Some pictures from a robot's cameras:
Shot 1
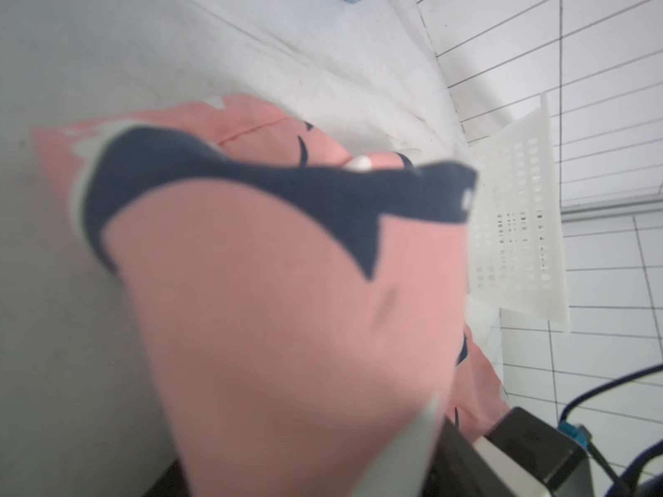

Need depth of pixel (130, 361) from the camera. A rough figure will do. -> Approximately 72mm.
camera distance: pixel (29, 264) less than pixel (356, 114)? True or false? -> True.
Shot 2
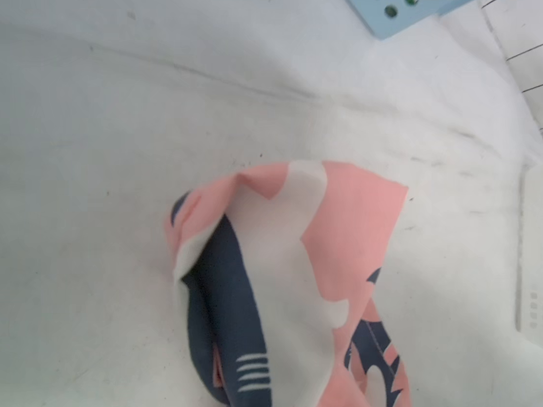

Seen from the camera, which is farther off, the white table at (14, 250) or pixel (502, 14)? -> Pixel (502, 14).
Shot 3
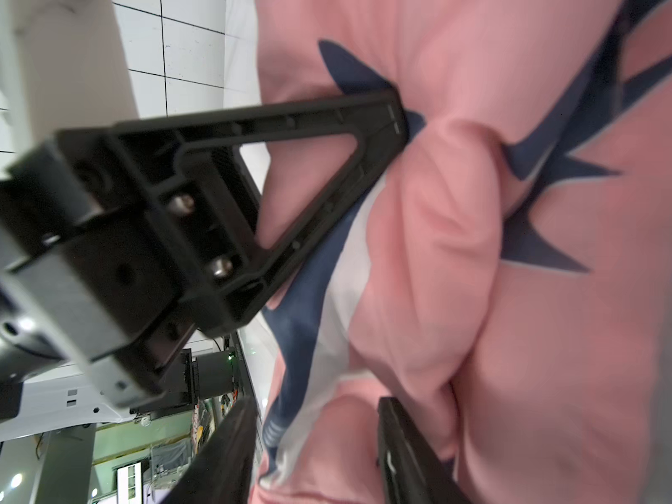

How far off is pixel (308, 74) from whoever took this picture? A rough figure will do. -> Approximately 95mm.
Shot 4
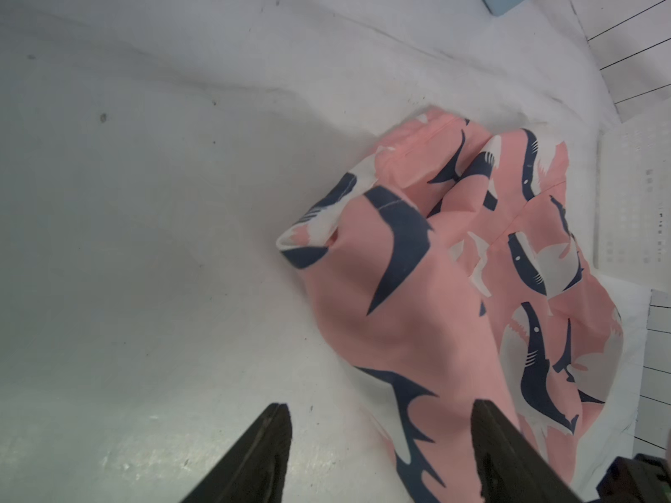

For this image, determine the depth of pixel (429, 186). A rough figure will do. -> Approximately 190mm.
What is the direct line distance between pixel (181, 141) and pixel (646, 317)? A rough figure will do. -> Approximately 877mm.
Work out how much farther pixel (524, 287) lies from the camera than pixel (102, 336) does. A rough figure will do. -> Approximately 120mm.
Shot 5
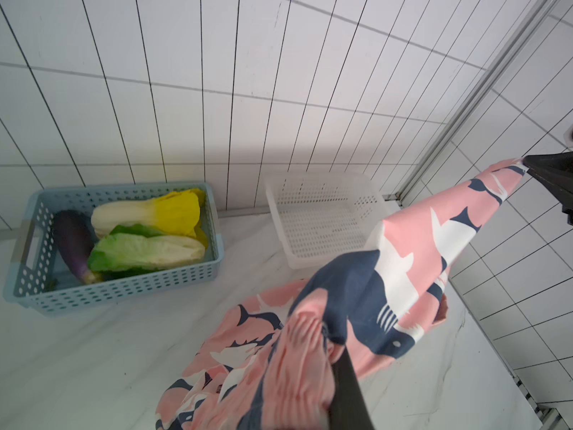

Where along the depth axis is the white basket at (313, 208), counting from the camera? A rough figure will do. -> Approximately 760mm.
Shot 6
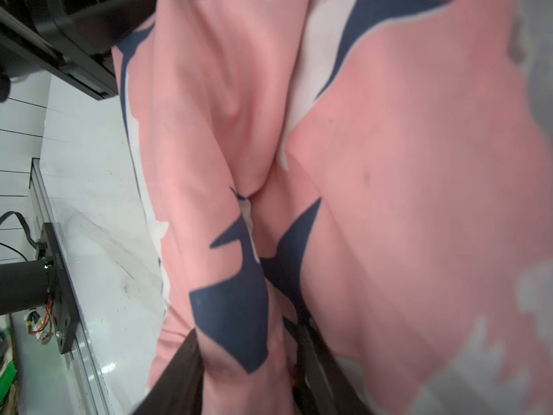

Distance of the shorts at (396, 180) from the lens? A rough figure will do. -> Approximately 65mm.
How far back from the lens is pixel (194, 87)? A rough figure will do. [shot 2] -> Approximately 167mm.
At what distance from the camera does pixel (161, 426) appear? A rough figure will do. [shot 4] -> Approximately 132mm.
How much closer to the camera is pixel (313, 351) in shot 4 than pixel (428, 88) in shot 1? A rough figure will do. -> 186mm.
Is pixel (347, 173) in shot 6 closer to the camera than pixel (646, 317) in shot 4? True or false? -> True.
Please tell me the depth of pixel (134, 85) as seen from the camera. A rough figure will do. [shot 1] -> Approximately 75mm.
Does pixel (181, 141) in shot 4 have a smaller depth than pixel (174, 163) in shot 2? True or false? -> True.
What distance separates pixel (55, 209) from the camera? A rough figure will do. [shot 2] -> Approximately 135mm.
